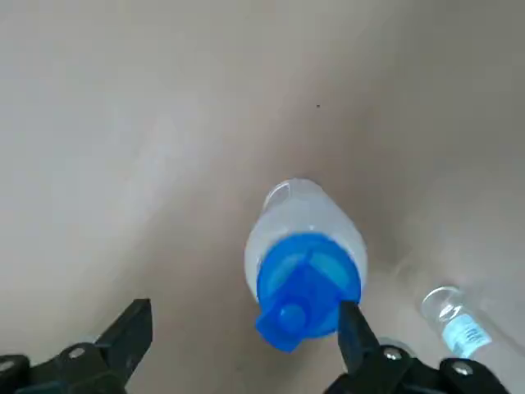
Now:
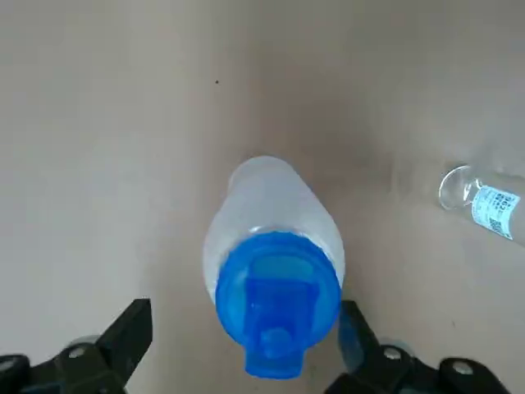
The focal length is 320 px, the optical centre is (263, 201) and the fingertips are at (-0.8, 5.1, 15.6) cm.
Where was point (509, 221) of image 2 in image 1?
[472, 353]
